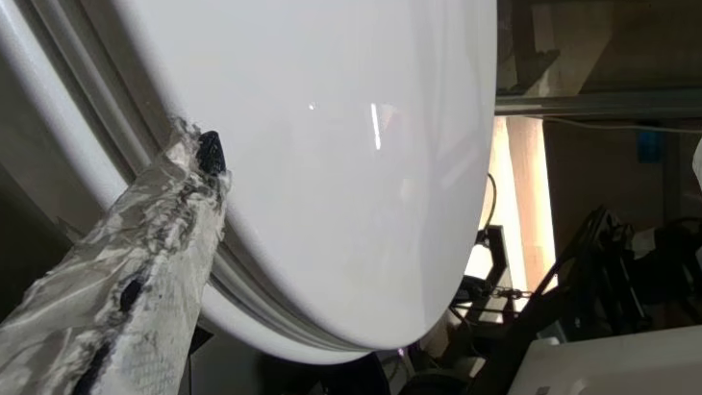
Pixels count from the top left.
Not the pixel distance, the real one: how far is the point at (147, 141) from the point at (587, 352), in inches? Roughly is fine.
Approximately 16 inches.
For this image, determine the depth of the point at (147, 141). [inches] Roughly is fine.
Approximately 8 inches.
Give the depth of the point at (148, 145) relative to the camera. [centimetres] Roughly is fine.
Approximately 20 centimetres.
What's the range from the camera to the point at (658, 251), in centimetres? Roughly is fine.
Approximately 66 centimetres.
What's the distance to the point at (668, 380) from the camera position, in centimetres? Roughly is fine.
Approximately 41 centimetres.
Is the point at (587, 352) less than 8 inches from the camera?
No.
